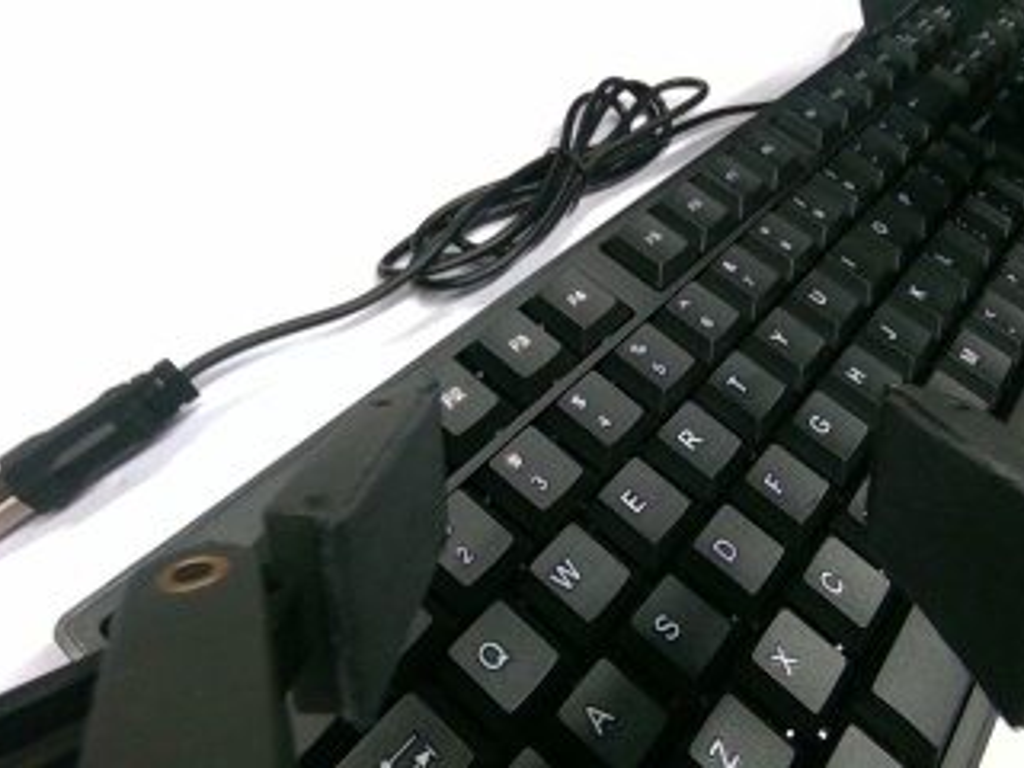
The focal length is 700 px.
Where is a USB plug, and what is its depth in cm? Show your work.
Location: (72, 456)
Endpoints: (48, 429), (85, 485)
Size in pixels = √((85 - 48)² + (485 - 429)²) = 67 px
Actual size ≈ 1.3 cm
Distance = focal length · actual size / size in pixels = 700 · 1.3 / 67 = 13.6 cm
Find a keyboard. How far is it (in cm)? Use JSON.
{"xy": [667, 622], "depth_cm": 12.0}
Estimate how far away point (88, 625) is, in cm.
9.0
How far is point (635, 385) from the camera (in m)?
0.149
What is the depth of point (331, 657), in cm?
6.5
